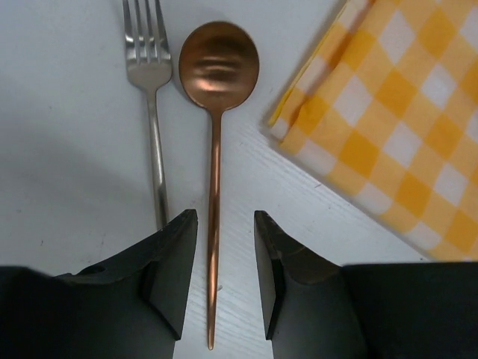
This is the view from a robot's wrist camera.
Since the copper spoon at 219,57 won't move, the yellow-and-white checked cloth at 377,115 must go to the left in the image to meet it.
To get to the spot where the yellow-and-white checked cloth at 377,115 is, the silver fork at 148,56 should go, by the camera's axes, 15.0 cm to the right, 3.0 cm down and 2.5 cm forward.
Vertical direction of the yellow-and-white checked cloth at 377,115 from the copper spoon at 219,57 in the frame: down
